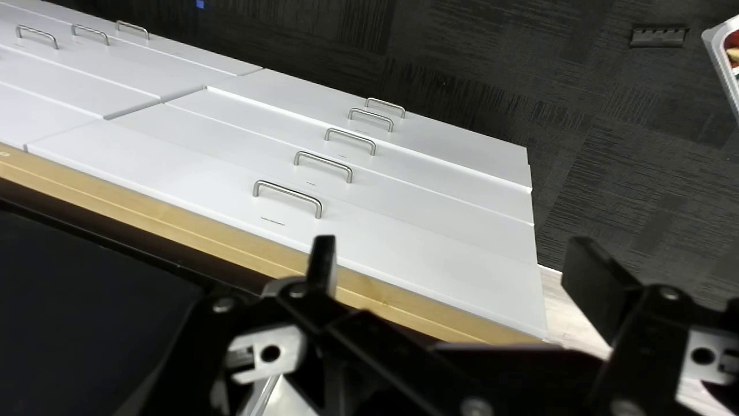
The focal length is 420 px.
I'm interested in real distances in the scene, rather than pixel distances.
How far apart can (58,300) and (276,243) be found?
24.3 cm

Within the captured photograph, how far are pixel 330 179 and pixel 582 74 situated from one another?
0.81m

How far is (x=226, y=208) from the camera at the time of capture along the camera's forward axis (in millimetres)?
598

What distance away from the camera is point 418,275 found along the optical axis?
559 millimetres

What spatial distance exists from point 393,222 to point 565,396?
0.58 metres

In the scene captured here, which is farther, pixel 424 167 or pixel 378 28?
pixel 378 28

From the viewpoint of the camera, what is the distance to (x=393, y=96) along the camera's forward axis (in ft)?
4.30

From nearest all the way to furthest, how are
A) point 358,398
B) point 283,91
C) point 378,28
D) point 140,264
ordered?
1. point 358,398
2. point 140,264
3. point 283,91
4. point 378,28

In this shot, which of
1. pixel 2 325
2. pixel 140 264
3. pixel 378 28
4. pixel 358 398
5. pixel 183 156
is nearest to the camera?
pixel 358 398

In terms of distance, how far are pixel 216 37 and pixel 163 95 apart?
58.4 cm

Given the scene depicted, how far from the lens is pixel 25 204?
562 millimetres

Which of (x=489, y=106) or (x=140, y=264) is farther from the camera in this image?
(x=489, y=106)

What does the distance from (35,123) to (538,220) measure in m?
1.27

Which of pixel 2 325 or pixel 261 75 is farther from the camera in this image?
pixel 261 75

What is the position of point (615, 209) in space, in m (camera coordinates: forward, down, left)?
(1.261, 0.001, -0.722)

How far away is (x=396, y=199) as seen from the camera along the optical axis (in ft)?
2.41

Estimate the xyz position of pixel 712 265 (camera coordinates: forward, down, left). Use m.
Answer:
(1.244, 0.165, -0.997)

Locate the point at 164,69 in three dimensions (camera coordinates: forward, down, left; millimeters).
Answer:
(1063, -352, 520)

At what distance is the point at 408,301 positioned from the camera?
51.8 cm

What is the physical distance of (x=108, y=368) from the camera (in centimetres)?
41.3

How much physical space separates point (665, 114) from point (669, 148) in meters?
0.10

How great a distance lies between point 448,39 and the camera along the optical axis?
119.6 centimetres

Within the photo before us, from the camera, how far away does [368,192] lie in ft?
2.41
